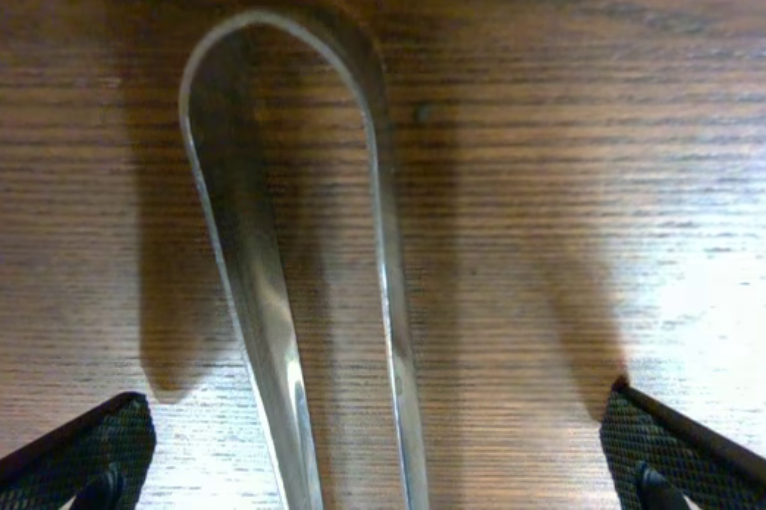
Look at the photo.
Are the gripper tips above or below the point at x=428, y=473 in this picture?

above

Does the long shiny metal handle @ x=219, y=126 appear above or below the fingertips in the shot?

above

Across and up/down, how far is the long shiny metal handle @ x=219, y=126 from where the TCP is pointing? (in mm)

left by 23 millimetres, then up by 57 millimetres

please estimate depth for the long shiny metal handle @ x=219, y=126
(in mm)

71 millimetres

